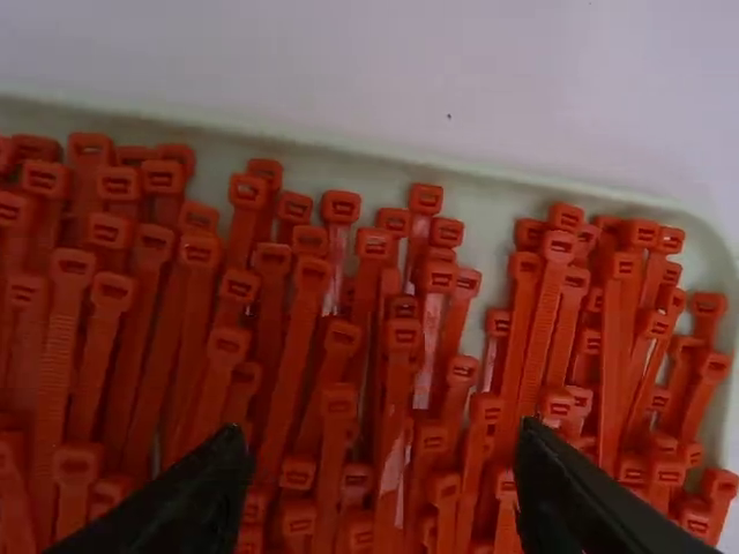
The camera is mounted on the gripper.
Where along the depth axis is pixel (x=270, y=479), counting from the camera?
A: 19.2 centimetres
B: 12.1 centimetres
B: 12.1 centimetres
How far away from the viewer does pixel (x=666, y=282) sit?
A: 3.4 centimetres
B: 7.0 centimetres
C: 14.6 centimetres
C: 14.6 centimetres
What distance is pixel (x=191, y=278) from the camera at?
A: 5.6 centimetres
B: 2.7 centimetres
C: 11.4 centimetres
C: 11.4 centimetres
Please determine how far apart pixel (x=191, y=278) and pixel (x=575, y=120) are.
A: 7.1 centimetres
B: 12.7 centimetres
B: 12.7 centimetres
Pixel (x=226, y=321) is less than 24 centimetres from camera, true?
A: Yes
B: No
A: Yes
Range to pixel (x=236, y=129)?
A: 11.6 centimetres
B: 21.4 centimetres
A: 11.6 centimetres
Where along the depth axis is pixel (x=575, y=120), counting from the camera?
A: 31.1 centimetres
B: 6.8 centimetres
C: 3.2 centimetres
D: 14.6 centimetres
D: 14.6 centimetres
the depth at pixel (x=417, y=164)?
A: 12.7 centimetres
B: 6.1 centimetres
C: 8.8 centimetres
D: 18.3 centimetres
A: 12.7 centimetres
